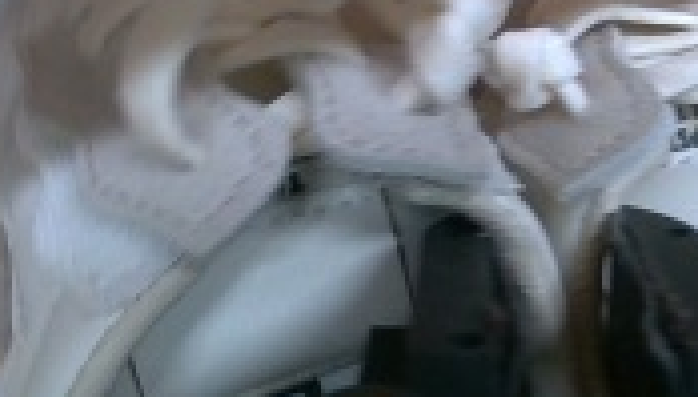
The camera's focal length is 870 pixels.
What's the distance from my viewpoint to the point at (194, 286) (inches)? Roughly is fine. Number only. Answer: 4
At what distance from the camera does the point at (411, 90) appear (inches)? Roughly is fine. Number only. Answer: 4
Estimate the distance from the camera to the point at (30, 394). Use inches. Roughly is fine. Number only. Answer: 4
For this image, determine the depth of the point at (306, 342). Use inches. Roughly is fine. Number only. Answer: 4
